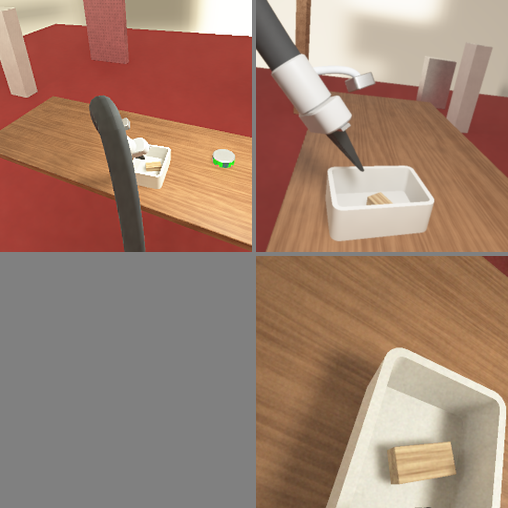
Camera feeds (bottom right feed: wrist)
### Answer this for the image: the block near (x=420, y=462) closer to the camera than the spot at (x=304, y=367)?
yep

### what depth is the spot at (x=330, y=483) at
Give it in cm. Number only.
19.0

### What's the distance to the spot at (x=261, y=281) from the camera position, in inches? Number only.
9.9

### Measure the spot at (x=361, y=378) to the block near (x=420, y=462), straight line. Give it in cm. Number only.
10.3

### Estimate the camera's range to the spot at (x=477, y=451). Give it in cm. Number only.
20.4

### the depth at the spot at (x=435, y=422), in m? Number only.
0.240

